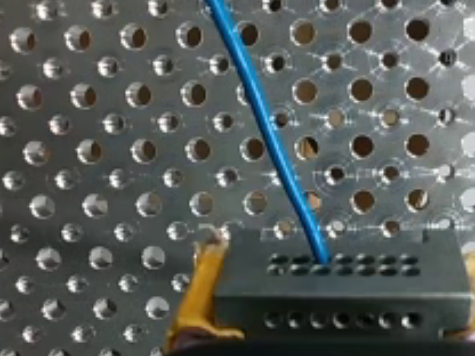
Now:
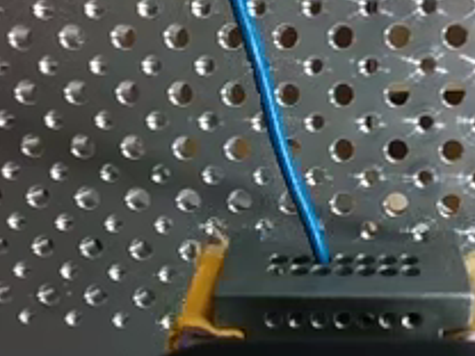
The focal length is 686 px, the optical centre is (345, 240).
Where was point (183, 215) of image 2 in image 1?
[46, 274]
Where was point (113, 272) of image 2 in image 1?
out of view
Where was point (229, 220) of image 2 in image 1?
[93, 277]
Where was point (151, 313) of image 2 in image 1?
out of view
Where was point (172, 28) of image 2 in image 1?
[24, 89]
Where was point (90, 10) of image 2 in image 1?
out of view
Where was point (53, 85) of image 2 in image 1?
out of view
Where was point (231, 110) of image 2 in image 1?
[89, 168]
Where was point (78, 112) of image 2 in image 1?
out of view
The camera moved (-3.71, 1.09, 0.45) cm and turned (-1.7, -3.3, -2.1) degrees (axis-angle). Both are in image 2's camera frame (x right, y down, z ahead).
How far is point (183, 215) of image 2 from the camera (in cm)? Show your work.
Match in image 1: (46, 274)
Lens distortion: small
Corrected for the turn = (46, 274) rotated by (1.7, 3.3, 2.1) degrees = (91, 243)
Shift in x = 91 - 183 = -92 px
Pixels from centre = 91 - 345 = -254 px
Depth = (focal length * move right - pixels from centre * move ahead) / shift = (686 * (-3.71) - (-254) * 0.45) / (-92) = (-2545.06 - (-114.3)) / (-92) = -2430.76 / (-92) = 26.4 cm
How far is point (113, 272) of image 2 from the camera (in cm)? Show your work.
Match in image 1: out of view, so can't triangulate
Depth: about 27.7 cm
